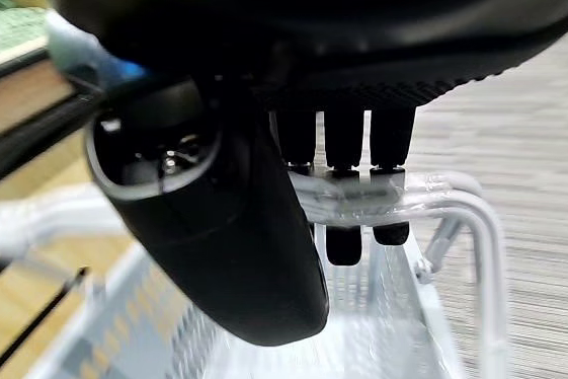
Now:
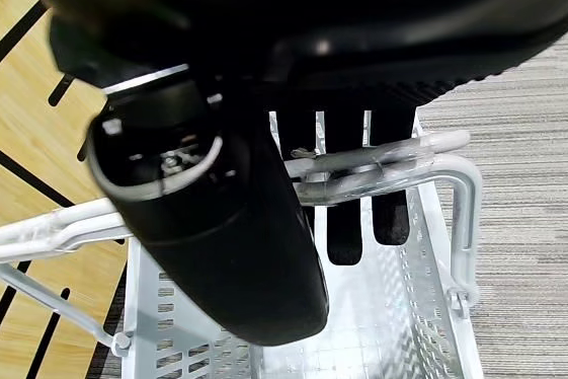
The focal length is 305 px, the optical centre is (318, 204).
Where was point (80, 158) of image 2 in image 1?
hidden
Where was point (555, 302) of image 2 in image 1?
out of view
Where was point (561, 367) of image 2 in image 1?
out of view
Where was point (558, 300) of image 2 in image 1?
out of view
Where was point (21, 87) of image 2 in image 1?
hidden
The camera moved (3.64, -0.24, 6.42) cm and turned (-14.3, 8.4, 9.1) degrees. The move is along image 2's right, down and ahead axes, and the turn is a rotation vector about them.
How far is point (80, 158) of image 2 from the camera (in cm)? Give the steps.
Same point in image 1: hidden, so can't triangulate
Estimated depth ≈ 54.9 cm
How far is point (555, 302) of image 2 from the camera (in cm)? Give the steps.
Same point in image 1: out of view, so can't triangulate
Estimated depth ≈ 59.4 cm
